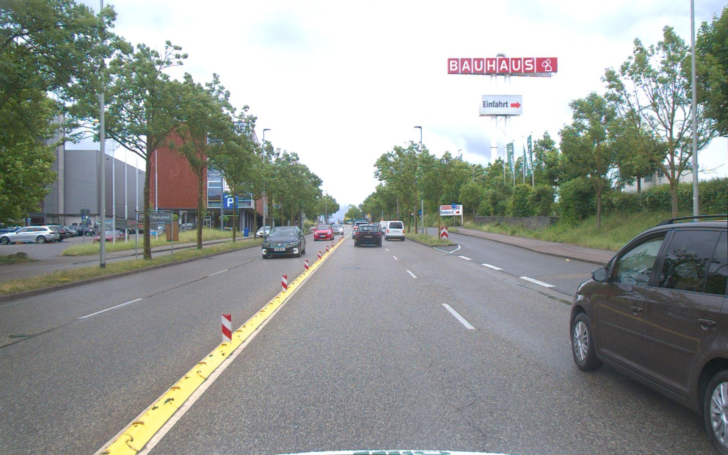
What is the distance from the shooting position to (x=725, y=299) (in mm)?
4381

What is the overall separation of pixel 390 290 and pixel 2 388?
375 inches

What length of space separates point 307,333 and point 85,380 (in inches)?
126

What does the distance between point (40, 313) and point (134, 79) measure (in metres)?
16.2

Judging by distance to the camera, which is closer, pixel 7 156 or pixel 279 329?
pixel 279 329

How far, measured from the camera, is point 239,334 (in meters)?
7.85

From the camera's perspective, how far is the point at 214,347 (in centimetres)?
778

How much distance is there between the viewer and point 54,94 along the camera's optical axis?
16.1m

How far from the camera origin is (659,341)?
16.6ft

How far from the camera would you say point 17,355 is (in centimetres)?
771

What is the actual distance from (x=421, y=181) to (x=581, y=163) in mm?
18347

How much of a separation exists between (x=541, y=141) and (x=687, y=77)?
3257 cm

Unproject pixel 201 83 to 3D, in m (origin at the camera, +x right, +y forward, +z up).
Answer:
(-8.31, 30.21, 6.57)

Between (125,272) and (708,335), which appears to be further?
(125,272)

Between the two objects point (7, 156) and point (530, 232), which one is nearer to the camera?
point (7, 156)

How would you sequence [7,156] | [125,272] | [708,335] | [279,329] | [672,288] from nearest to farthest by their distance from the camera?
[708,335]
[672,288]
[279,329]
[125,272]
[7,156]

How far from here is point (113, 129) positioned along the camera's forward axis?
2629cm

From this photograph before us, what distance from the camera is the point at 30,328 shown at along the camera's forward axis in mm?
10024

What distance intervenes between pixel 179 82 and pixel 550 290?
21452 mm

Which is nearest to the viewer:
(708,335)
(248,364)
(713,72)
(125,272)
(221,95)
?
(708,335)

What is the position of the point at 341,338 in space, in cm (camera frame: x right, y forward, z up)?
(-39, 844, -150)

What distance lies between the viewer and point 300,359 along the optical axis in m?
7.00

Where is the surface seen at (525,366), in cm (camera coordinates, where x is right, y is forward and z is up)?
(174, 683, -152)
